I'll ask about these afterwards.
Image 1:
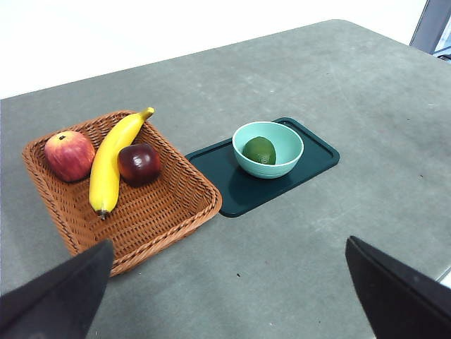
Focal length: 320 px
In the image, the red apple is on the left.
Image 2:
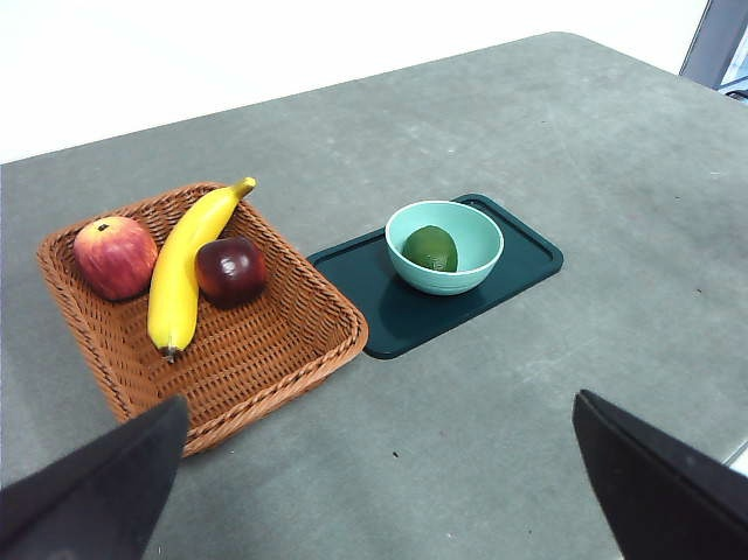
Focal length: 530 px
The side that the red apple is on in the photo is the left.
